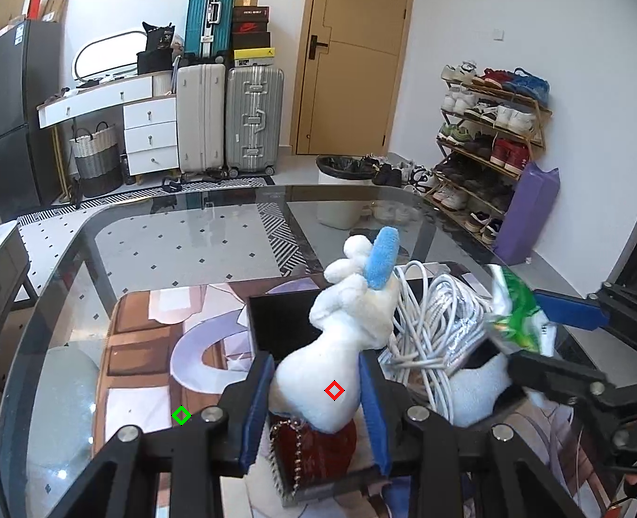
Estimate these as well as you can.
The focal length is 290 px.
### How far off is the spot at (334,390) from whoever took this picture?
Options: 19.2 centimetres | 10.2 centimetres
10.2 centimetres

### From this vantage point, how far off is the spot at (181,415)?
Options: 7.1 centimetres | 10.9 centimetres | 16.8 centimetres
16.8 centimetres

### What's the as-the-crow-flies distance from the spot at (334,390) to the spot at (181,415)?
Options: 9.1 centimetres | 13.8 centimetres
13.8 centimetres

